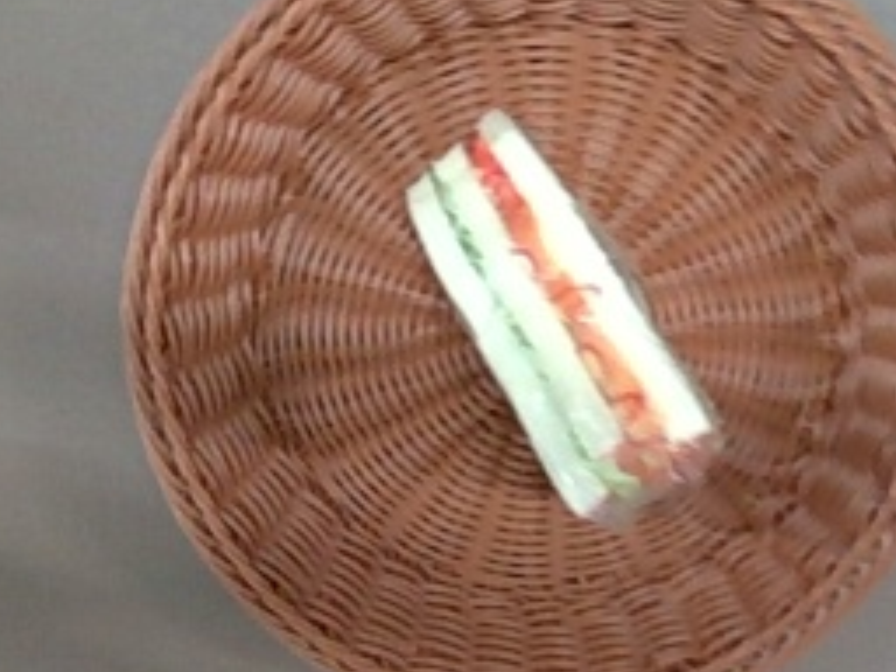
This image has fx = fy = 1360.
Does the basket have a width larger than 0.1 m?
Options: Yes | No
Yes
